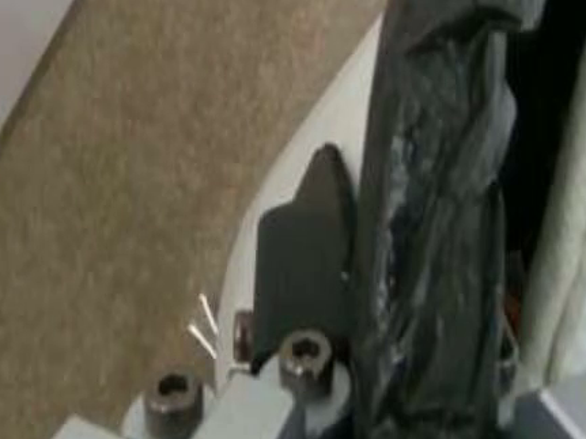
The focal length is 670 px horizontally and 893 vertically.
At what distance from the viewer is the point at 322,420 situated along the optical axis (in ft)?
0.301

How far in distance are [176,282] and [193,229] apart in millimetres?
28

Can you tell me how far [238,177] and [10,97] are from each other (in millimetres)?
150

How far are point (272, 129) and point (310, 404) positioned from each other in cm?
36.1

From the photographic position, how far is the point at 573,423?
0.268ft

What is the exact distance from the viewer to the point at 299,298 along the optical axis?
0.107 metres

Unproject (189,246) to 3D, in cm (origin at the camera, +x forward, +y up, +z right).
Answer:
(41.7, -1.2, -6.5)

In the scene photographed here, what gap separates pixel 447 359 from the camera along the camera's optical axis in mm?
85

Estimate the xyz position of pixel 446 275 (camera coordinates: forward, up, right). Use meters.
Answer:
(0.086, -0.005, 0.020)

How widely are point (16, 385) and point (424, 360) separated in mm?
352

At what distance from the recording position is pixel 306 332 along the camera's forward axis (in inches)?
4.02

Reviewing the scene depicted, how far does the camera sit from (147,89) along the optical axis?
17.86 inches

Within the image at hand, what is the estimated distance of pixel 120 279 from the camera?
408 mm

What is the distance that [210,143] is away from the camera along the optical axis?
0.443m

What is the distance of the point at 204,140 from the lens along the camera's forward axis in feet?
1.455

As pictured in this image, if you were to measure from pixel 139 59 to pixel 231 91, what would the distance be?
0.223ft

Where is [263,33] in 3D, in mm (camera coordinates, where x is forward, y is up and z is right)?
(475, 101, -21)
